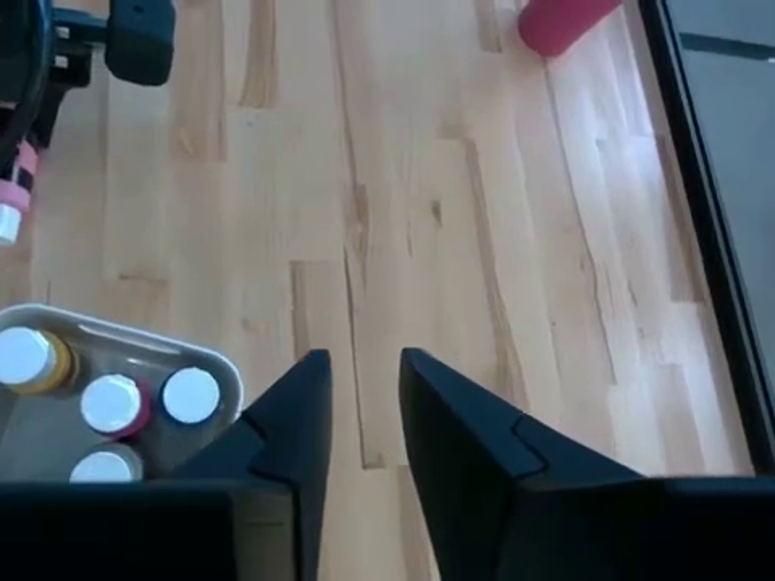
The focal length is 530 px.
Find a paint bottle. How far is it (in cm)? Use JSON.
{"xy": [29, 360], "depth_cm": 24.7}
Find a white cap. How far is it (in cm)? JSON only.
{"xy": [191, 394], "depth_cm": 26.1}
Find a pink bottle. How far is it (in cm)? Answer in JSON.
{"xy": [546, 29], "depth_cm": 49.3}
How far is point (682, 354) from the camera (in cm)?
47.0
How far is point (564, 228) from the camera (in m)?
0.47
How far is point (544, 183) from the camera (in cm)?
47.8
